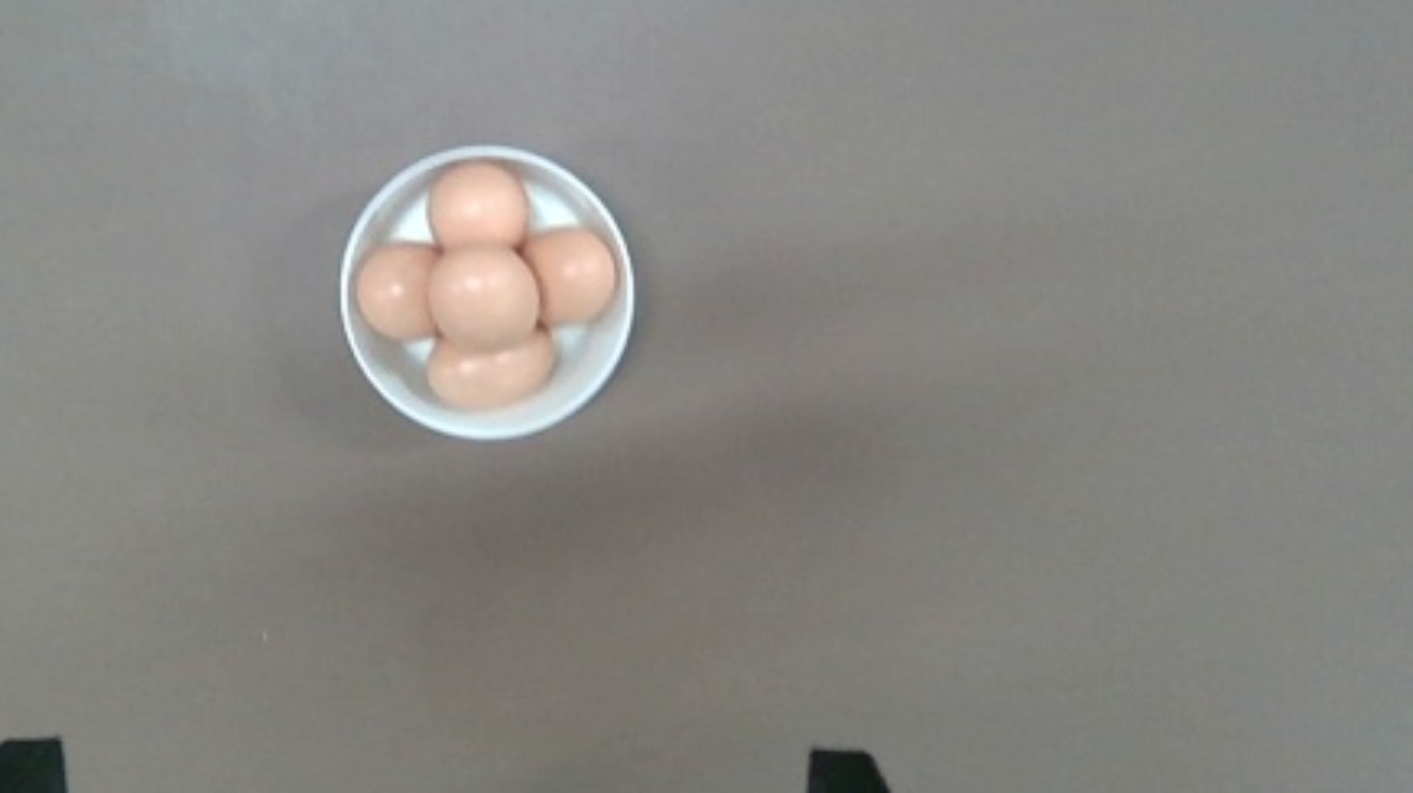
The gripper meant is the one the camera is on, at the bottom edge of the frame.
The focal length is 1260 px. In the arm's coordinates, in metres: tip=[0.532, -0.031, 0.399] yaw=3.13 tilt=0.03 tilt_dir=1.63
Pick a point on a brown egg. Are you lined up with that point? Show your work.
Brown egg: at (475, 378)
Spot straight below the gripper: (493, 338)
Offset right in the image ≈ -0.008 m
Offset up in the image ≈ -0.017 m
Image right, in the arm's axes = (cos(yaw), sin(yaw)) = (cos(3.13), sin(3.13)) = (-1.000, 0.012)
Image up, in the arm's axes = (-sin(yaw), cos(yaw)) = (-0.012, -1.000)
Move = offset right × image right + offset up × image up = -0.008 × (-1.000, 0.012) + (-0.017) × (-0.012, -1.000) = (0.008, 0.017) m
Goal = tip + move = (0.532, -0.031) + (0.008, 0.017) = (0.540, -0.014) m
Distance to move = √(0.008² + 0.017²) = 0.019 m
Lined up (within 0.02 m)? 0.019 < 0.02, so yes
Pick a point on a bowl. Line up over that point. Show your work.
Bowl: at (563, 199)
Spot straight below the gripper: (493, 338)
Offset right in the image ≈ 0.029 m
Offset up in the image ≈ 0.054 m
Image right, in the arm's axes = (cos(yaw), sin(yaw)) = (cos(3.13), sin(3.13)) = (-1.000, 0.012)
Image up, in the arm's axes = (-sin(yaw), cos(yaw)) = (-0.012, -1.000)
Move = offset right × image right + offset up × image up = 0.029 × (-1.000, 0.012) + 0.054 × (-0.012, -1.000) = (-0.030, -0.054) m
Goal = tip + move = (0.532, -0.031) + (-0.030, -0.054) = (0.502, -0.085) m
Distance to move = √((-0.030)² + (-0.054)²) = 0.062 m
Lined up before moving (within 0.02 m)? 0.062 ≥ 0.02, so no
